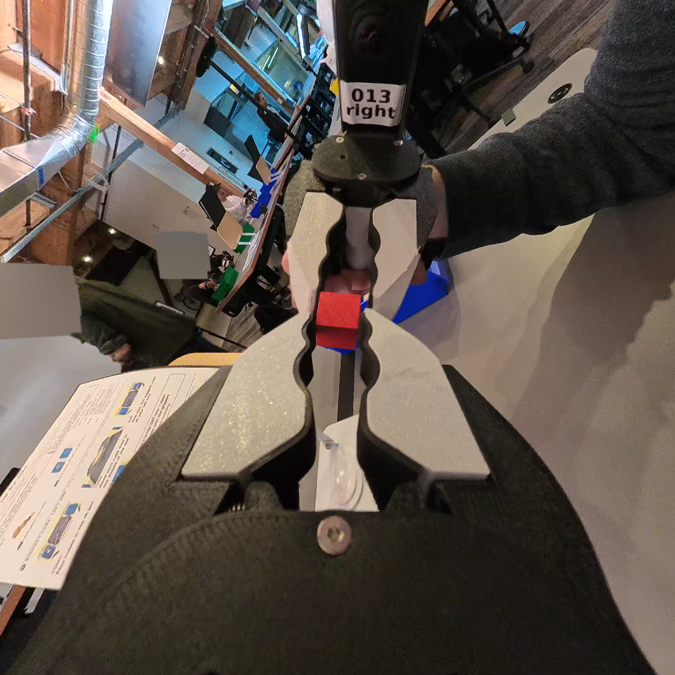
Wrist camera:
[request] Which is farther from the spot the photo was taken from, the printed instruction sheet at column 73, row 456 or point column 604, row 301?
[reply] the printed instruction sheet at column 73, row 456
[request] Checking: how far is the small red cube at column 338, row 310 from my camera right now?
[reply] It's roughly 13.4cm from the lens.
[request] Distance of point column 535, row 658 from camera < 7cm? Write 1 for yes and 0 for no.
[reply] 1
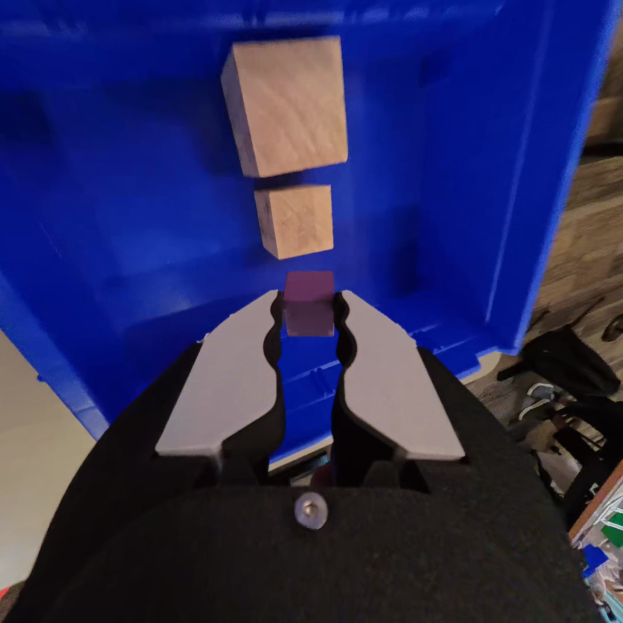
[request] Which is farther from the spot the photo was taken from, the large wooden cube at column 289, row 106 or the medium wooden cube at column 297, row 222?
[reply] the medium wooden cube
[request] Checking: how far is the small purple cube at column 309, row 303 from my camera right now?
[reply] It's roughly 13.5cm from the lens.
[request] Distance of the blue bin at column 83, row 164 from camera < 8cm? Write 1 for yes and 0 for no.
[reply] 0
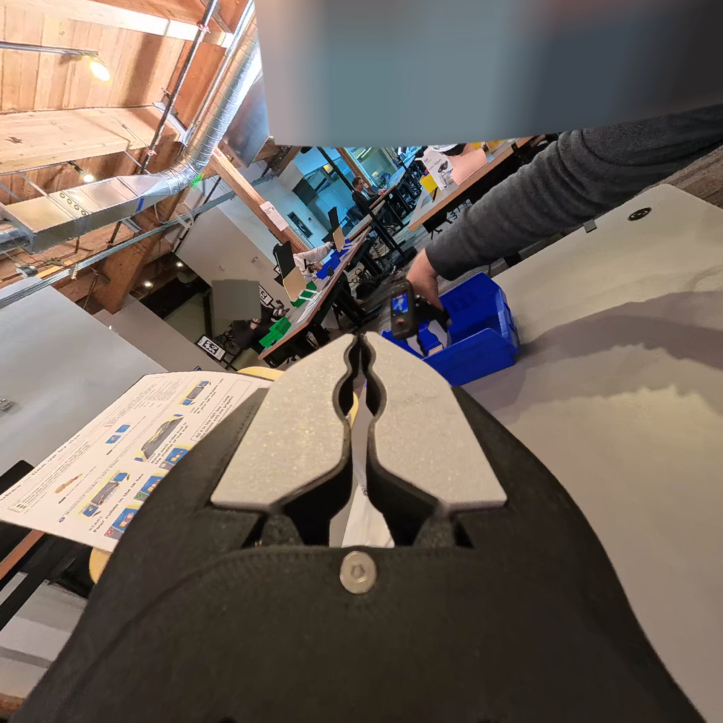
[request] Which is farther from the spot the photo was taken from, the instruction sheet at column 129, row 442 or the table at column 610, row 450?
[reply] the instruction sheet
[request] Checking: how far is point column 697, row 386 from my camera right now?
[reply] It's roughly 33.2cm from the lens.
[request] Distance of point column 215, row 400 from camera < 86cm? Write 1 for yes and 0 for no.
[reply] 1
